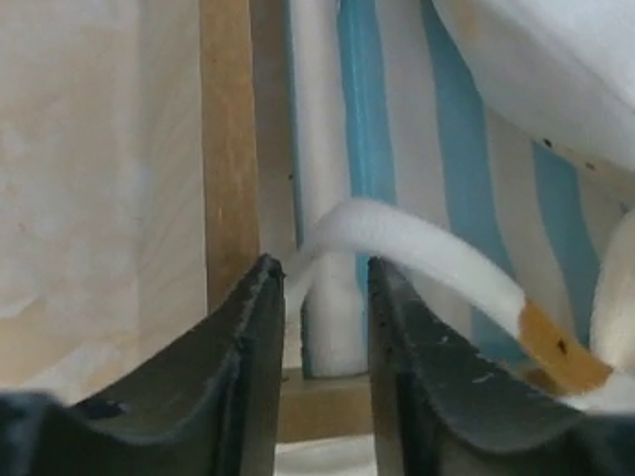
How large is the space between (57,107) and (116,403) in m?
0.239

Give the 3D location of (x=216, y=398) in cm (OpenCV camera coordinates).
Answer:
(-1.1, 1.8, 8.3)

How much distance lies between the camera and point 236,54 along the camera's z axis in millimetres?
160

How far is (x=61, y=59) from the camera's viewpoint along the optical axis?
29.3 cm

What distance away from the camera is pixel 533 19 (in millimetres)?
146

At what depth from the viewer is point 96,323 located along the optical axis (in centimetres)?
28.3

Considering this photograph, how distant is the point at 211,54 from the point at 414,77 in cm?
10.0

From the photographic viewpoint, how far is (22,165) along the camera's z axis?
0.282 metres

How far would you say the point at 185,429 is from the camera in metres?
0.067

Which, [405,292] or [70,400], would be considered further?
[70,400]

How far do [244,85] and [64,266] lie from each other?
154 millimetres

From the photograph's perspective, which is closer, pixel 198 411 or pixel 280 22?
pixel 198 411

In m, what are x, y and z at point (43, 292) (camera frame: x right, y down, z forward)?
(-0.106, 0.021, 0.278)

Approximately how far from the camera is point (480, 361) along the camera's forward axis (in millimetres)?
94

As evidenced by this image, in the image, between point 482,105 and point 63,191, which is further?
point 63,191

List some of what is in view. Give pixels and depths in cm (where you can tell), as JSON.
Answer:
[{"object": "white tie", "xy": [430, 266]}, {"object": "striped mattress", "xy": [458, 156], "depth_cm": 24.0}]

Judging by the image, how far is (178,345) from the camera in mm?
100
